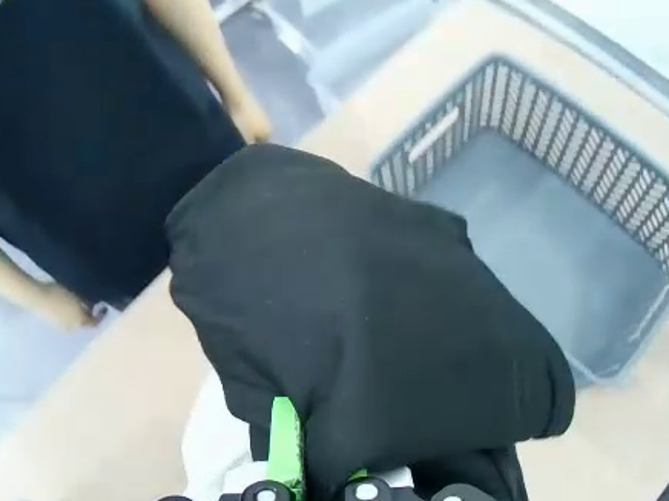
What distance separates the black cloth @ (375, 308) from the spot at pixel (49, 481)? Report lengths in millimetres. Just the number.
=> 607
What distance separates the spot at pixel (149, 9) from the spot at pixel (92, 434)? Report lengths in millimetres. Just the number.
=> 520
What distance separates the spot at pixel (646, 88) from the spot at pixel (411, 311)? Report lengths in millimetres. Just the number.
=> 1910
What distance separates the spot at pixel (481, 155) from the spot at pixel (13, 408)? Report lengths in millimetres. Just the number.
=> 1598
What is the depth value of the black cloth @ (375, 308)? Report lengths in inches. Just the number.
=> 5.4
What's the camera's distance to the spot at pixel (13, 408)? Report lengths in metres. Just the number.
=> 1.516
